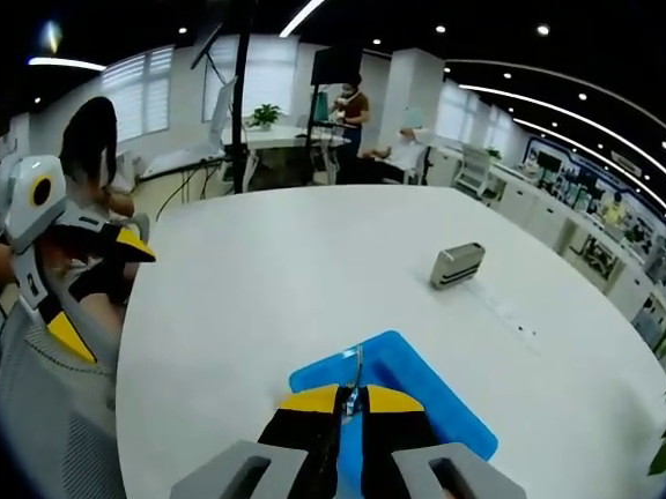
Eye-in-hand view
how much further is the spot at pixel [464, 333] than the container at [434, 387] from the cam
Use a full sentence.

The extra depth of the spot at pixel [464, 333] over the container at [434, 387] is 12 centimeters.

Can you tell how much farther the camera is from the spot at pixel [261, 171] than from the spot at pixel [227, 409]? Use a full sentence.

The range offset of the spot at pixel [261, 171] beyond the spot at pixel [227, 409] is 243 centimeters.

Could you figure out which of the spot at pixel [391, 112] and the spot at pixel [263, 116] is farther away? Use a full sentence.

Checking the spot at pixel [391, 112] against the spot at pixel [263, 116], the farther from the camera turns out to be the spot at pixel [391, 112].

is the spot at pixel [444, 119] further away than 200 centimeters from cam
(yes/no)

yes

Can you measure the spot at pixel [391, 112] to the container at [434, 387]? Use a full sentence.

The straight-line distance between the spot at pixel [391, 112] and the container at [434, 387] is 480 centimeters.

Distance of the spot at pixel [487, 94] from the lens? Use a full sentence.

From the lens, the spot at pixel [487, 94] is about 423 centimeters away.

